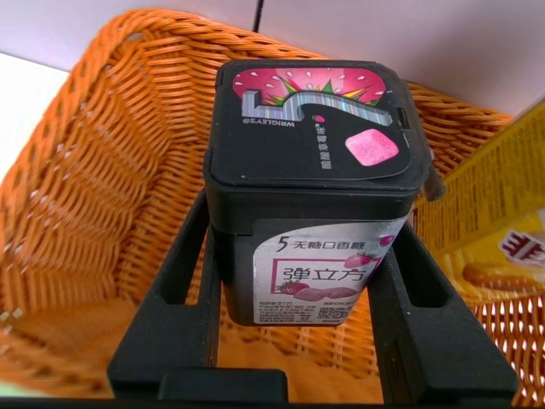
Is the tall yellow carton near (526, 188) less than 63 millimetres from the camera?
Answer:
no
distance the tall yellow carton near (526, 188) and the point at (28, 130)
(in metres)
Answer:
The distance is about 0.296 metres.
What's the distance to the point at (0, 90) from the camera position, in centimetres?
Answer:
Around 26.5 centimetres.
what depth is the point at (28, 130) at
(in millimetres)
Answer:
Roughly 256 millimetres from the viewpoint.
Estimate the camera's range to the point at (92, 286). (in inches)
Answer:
Estimated at 7.6 inches.
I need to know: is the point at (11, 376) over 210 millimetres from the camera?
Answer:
no
